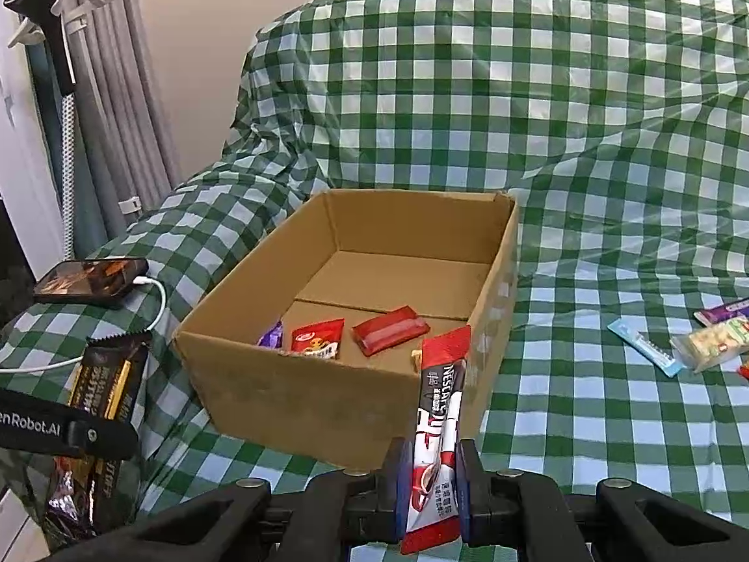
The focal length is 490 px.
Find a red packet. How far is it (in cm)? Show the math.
Position in the image: (379, 333)
Endpoints: (357, 342), (420, 317)
Apparent size = sqrt((420 - 357)^2 + (342 - 317)^2) = 68 px
Real size ≈ 8.1 cm
Depth = focal length * real size / apparent size = 490 * 8.1 / 68 = 58.4 cm
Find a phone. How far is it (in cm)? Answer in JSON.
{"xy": [90, 280], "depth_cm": 44.8}
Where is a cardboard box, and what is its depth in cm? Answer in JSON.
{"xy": [354, 257], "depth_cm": 71.3}
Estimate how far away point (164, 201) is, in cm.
62.9
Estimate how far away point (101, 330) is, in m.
0.419
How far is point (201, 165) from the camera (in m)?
1.084
